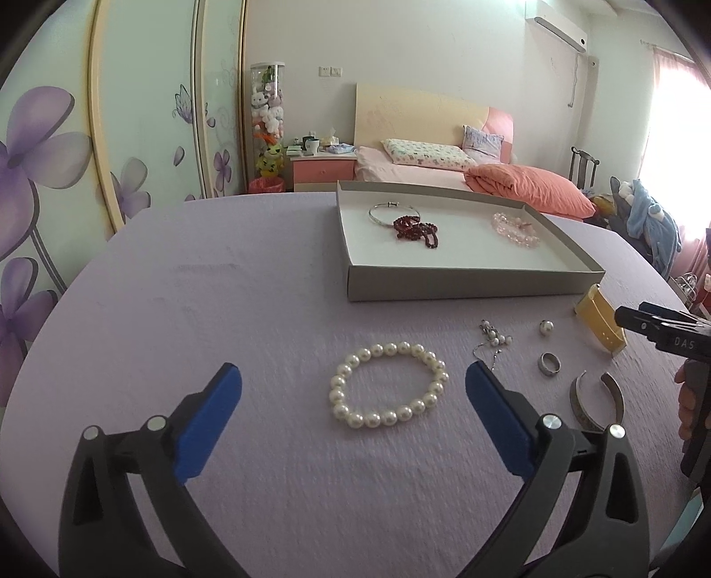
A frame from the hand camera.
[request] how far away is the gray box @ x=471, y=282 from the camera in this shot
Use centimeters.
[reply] 21.8 cm
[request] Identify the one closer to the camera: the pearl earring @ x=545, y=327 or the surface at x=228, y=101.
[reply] the pearl earring @ x=545, y=327
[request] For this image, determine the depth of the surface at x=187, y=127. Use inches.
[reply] 37.2 in
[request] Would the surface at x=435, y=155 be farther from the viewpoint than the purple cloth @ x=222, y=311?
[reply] yes
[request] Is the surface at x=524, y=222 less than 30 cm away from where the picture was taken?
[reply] no
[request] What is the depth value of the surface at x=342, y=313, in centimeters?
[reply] 21.1 cm
